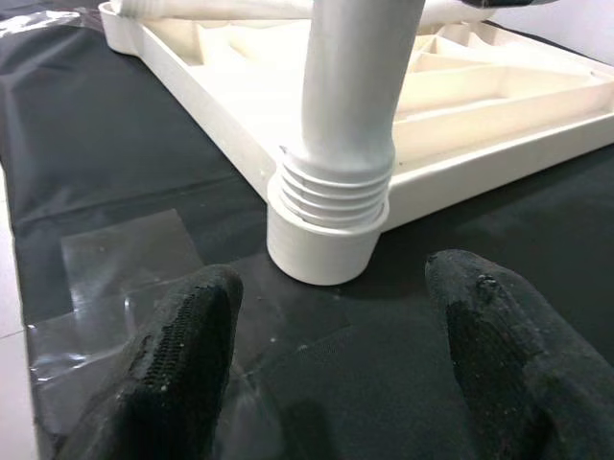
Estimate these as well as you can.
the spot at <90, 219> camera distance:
20.6 cm
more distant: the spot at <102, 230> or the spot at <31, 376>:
The spot at <102, 230>
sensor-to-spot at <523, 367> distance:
6.1 cm
